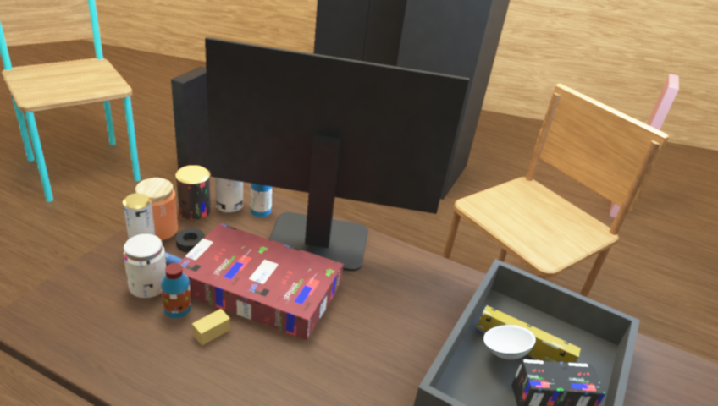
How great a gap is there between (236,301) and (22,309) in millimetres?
393

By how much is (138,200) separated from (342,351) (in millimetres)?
511

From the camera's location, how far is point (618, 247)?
105.59 inches

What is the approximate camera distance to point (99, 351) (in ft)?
3.234

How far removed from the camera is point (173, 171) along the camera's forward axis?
9.094 ft

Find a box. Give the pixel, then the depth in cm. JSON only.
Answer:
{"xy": [556, 384], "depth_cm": 94.8}

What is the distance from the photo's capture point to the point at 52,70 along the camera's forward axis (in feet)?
8.174

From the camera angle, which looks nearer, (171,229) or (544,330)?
(544,330)

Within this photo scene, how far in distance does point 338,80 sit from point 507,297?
589 millimetres

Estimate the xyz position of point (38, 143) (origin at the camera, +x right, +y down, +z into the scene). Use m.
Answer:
(-1.318, -0.245, 2.306)

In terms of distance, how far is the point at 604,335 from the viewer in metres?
1.145

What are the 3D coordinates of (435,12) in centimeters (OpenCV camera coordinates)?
(32.9, -81.9, 240.4)

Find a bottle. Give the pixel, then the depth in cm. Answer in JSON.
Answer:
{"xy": [175, 292], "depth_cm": 103.0}

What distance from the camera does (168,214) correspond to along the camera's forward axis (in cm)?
121.4

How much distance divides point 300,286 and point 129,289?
0.342m

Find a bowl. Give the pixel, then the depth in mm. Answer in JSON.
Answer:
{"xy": [509, 342], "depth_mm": 1072}

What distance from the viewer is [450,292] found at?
1.217 meters

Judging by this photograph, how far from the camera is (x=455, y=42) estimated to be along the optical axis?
2.428m

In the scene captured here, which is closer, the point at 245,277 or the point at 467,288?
the point at 245,277

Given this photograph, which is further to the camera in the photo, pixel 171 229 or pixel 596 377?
pixel 171 229
